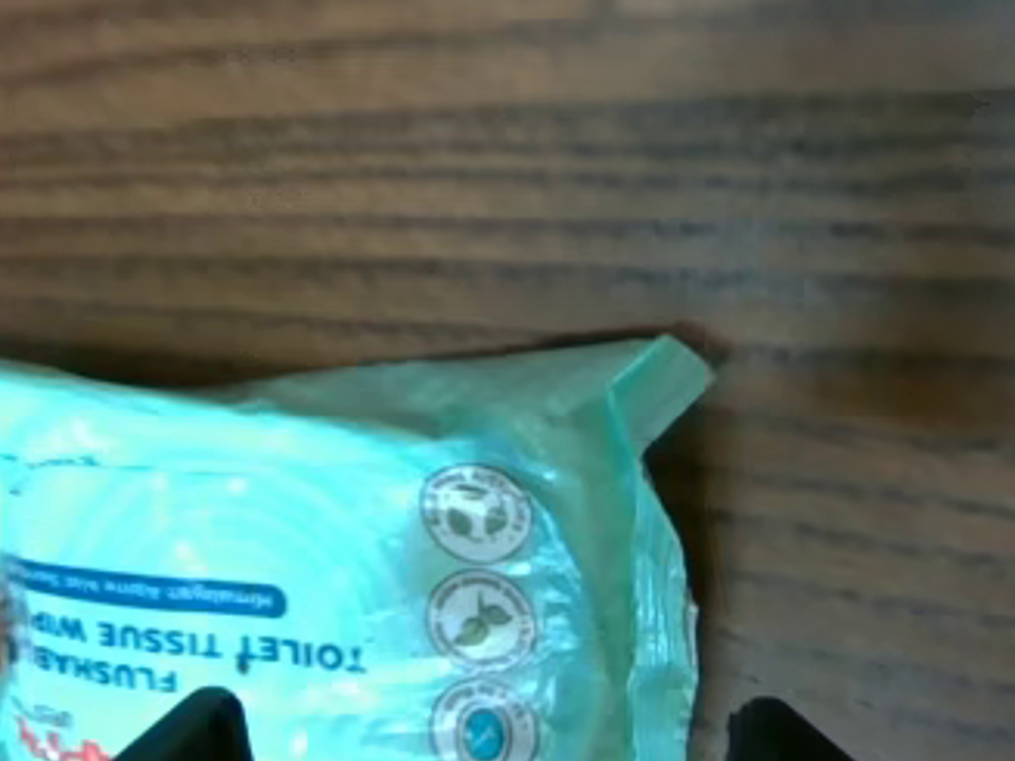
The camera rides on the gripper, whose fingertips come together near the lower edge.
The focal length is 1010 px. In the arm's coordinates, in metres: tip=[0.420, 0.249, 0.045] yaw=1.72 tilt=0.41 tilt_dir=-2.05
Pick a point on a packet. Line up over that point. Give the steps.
Packet: pixel (364, 545)
Where the gripper would land: (585, 607)
Gap right in the image ≈ -0.028 m
Gap up in the image ≈ 0.006 m
Image right, in the arm's axes = (cos(yaw), sin(yaw)) = (cos(1.72), sin(1.72)) = (-0.149, 0.989)
Image up, in the arm's axes = (-sin(yaw), cos(yaw)) = (-0.989, -0.149)
Move = gap right * image right + gap up * image up = -0.028 * (-0.149, 0.989) + 0.006 * (-0.989, -0.149) = (-0.002, -0.029) m
New position = tip + move = (0.420, 0.249) + (-0.002, -0.029) = (0.418, 0.220) m
Distance to move = sqrt((-0.002)^2 + (-0.029)^2) = 0.029 m
Lined up to begin with (within 0.02 m)? 0.029 >= 0.02, so no
